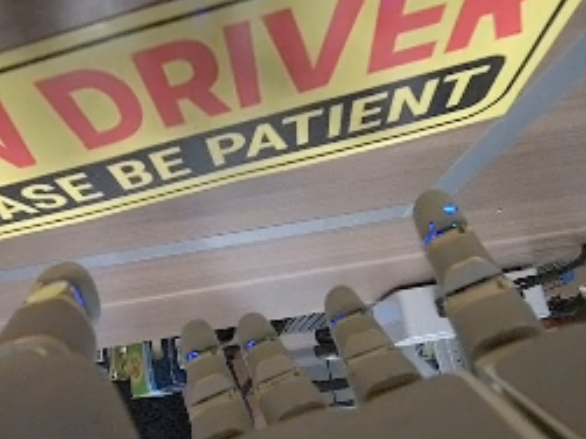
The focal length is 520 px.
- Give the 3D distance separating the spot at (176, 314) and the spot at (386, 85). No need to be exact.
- About 311 millimetres, straight-line.
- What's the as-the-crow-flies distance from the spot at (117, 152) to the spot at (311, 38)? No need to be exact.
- Best guess: 73 millimetres.
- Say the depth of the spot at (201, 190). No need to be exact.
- That's 220 millimetres.
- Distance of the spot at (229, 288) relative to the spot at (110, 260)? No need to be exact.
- Roughly 133 millimetres in a straight line.
